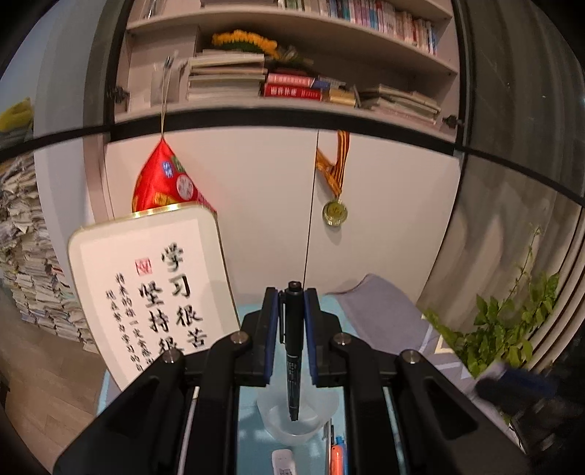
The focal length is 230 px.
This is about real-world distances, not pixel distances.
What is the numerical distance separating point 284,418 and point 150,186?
405mm

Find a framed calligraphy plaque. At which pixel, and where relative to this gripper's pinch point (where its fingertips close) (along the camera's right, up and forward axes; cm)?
[146,278], offset (-16.1, -0.9, 7.4)

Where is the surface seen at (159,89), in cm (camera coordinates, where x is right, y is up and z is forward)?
(-31.1, 34.5, 36.2)

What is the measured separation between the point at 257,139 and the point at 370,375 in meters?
0.481

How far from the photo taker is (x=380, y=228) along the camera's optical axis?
2.062ft

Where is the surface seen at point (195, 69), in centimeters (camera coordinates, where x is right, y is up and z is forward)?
(-23.7, 41.0, 38.8)

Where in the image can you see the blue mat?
(252, 398)

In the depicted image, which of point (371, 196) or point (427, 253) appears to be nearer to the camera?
point (371, 196)

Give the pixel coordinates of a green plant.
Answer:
(512, 329)

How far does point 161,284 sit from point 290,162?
38.2 cm

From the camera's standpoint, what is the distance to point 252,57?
40.1cm

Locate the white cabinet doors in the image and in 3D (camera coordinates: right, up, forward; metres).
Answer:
[263, 205], at (-0.071, 0.079, 0.524)

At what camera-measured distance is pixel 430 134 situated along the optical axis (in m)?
0.541

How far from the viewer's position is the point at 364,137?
1.625 ft

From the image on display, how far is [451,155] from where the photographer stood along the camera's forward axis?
0.592 m

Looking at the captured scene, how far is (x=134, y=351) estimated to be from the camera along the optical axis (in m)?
0.190

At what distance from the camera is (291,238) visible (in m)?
0.582

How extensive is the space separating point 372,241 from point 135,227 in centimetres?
60.2

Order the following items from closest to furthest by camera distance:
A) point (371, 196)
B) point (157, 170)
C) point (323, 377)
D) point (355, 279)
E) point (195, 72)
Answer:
point (323, 377) → point (157, 170) → point (195, 72) → point (371, 196) → point (355, 279)

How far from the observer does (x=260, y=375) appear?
0.064 m

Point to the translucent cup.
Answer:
[314, 421]

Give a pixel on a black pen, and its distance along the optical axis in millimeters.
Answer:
(293,344), 115 millimeters

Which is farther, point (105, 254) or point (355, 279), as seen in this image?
point (355, 279)
